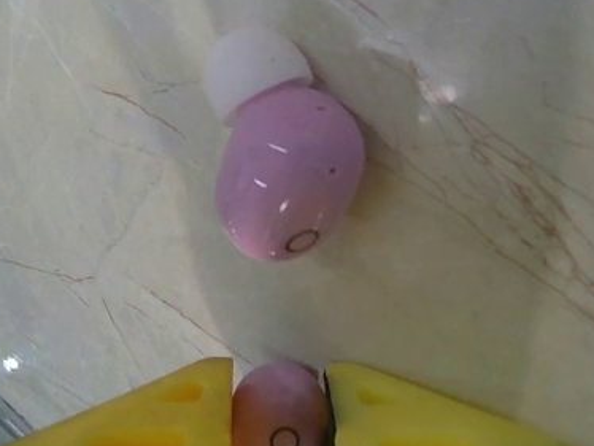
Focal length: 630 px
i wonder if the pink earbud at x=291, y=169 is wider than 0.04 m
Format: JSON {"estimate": false}
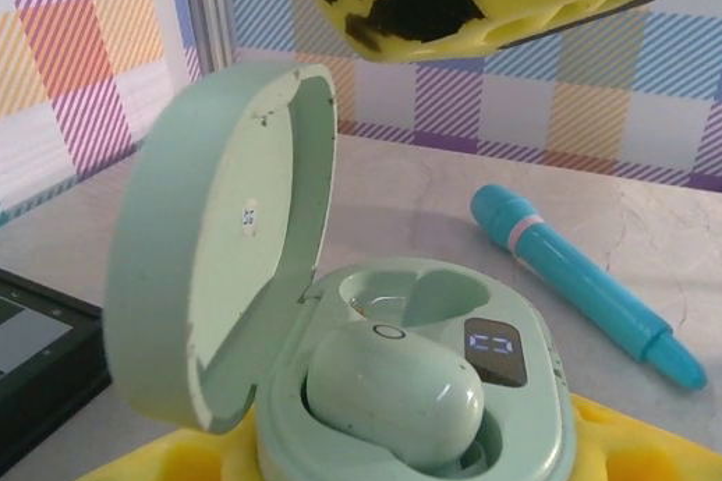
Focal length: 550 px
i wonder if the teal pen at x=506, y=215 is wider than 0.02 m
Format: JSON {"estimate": true}
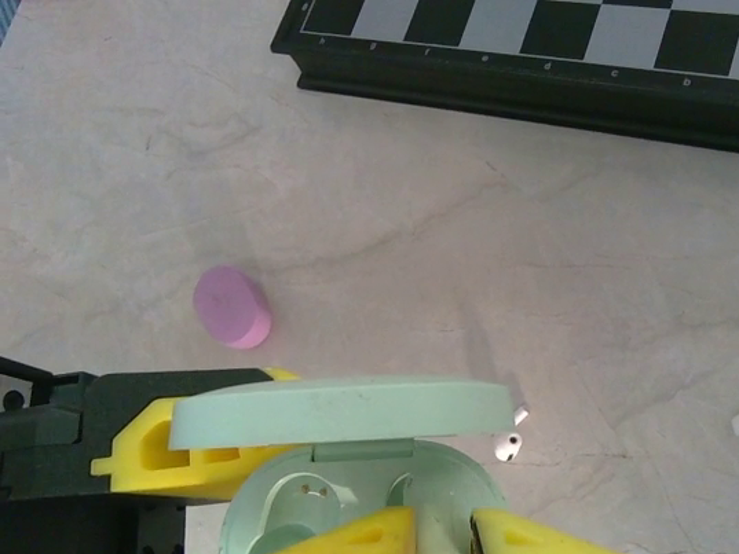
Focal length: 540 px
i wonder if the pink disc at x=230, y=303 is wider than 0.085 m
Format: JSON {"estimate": false}
